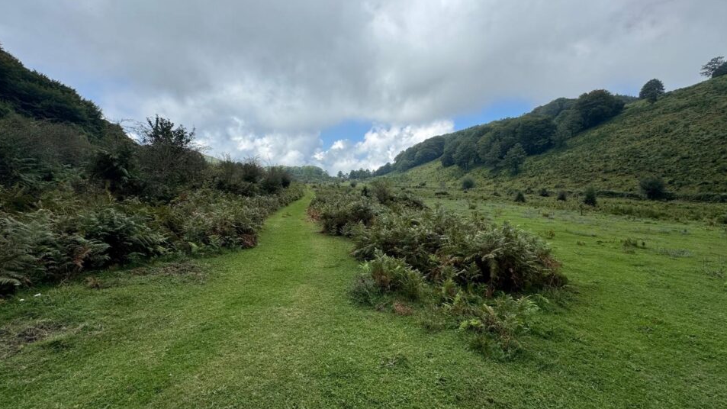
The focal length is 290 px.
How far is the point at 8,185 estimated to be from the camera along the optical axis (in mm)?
11654

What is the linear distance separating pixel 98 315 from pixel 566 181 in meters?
65.4

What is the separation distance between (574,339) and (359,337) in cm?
373

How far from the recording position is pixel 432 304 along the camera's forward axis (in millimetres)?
6081

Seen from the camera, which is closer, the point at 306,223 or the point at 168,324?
the point at 168,324

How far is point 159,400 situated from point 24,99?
5434 centimetres

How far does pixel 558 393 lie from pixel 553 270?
13.8 feet

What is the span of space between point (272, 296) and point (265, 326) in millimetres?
1402

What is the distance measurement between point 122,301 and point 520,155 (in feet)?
280

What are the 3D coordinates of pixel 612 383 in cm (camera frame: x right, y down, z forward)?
(338, 243, 394)

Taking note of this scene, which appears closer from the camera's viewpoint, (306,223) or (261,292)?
(261,292)

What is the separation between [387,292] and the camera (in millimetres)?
6645

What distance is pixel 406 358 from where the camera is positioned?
4254mm

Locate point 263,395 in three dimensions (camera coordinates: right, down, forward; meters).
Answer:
(-1.18, 2.26, 3.36)

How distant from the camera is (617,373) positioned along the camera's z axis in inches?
163

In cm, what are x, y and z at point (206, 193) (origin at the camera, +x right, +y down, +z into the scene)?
(-935, -64, 1690)

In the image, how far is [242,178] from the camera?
24.5 metres

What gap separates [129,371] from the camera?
3.59m

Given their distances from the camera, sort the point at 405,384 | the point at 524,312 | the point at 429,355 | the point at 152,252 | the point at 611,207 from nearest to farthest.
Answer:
the point at 405,384
the point at 429,355
the point at 524,312
the point at 152,252
the point at 611,207

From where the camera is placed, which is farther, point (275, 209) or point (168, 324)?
point (275, 209)

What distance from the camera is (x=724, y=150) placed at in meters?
40.8

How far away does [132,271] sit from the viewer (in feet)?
22.3

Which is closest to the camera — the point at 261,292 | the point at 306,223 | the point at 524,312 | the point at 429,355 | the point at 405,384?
the point at 405,384
